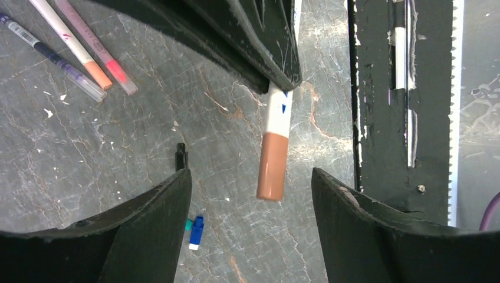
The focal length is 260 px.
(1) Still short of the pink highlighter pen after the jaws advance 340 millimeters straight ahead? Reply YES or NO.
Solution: NO
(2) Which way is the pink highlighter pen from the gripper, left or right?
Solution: Relative to my fingers, the pink highlighter pen is on my left.
